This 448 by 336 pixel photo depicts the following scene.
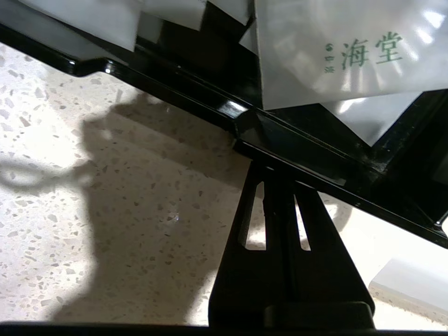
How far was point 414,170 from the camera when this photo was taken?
0.388 ft

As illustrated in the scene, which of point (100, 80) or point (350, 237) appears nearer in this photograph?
point (100, 80)

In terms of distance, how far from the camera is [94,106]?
0.474 feet

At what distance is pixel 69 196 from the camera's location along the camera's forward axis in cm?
16.4

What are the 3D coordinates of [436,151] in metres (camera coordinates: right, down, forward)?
(0.083, -0.007, 0.112)

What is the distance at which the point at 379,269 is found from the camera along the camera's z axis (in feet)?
0.633

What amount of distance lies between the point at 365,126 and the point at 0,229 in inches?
7.58

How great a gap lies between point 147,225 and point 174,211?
0.059ft

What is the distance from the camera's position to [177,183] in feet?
0.529

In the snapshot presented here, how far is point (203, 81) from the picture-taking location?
0.119m

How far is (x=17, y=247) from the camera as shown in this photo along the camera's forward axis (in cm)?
17.7

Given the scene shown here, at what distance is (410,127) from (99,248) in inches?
6.73

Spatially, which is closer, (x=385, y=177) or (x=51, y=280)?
(x=385, y=177)

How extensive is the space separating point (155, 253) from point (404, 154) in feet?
0.463

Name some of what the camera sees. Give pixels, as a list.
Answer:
- box (305,154)

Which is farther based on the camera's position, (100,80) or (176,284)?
(176,284)

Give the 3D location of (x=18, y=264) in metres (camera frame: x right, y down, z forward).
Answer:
(-0.117, 0.055, 0.182)

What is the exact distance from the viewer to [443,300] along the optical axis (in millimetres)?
208
